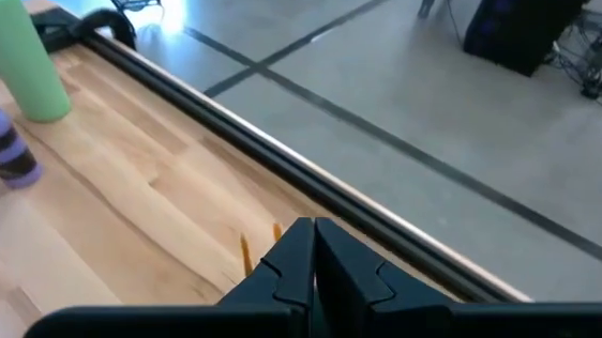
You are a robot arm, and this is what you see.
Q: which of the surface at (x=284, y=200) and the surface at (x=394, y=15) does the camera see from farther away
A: the surface at (x=394, y=15)
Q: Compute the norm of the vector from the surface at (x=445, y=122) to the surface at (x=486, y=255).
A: 0.77m
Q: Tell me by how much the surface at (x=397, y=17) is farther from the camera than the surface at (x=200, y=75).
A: 0.72m
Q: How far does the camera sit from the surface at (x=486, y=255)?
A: 1.33m
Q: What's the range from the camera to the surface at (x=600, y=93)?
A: 2.16m
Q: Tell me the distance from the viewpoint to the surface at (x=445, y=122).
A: 1.85m
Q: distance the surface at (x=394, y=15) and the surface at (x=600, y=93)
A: 1.38m
